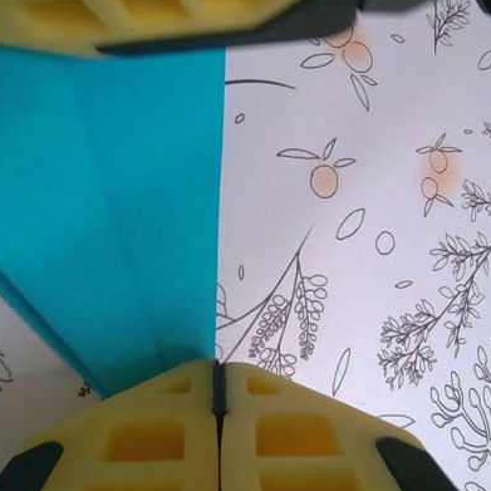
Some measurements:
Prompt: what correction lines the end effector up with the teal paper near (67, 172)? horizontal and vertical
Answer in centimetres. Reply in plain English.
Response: 2.8 centimetres to the left and 3.8 centimetres up in the end effector's frame.

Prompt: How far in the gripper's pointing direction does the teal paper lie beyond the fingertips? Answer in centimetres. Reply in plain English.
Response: Roughly 1.5 centimetres.

